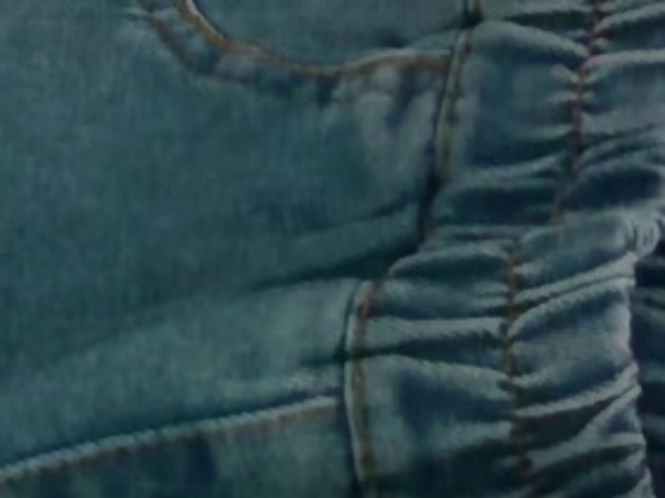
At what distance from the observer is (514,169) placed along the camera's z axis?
0.819 ft

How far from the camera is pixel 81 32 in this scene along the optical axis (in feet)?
1.02

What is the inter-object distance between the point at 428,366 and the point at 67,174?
0.11m

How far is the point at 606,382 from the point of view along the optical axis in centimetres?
21.6

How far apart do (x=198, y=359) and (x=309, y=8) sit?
3.45 inches

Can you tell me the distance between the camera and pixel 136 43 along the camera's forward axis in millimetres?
304

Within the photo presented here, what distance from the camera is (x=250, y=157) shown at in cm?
27.9

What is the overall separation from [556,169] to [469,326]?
0.121ft

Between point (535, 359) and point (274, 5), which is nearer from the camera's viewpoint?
point (535, 359)

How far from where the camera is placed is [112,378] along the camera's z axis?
0.772ft

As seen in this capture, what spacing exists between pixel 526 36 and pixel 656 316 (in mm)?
57

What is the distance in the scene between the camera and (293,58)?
0.29 meters

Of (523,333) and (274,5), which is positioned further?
(274,5)

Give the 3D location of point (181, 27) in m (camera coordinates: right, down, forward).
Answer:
(-0.031, -0.046, 0.301)

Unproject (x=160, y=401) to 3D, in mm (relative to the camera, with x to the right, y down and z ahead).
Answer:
(-28, 25, 232)

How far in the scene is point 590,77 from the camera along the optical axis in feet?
0.83
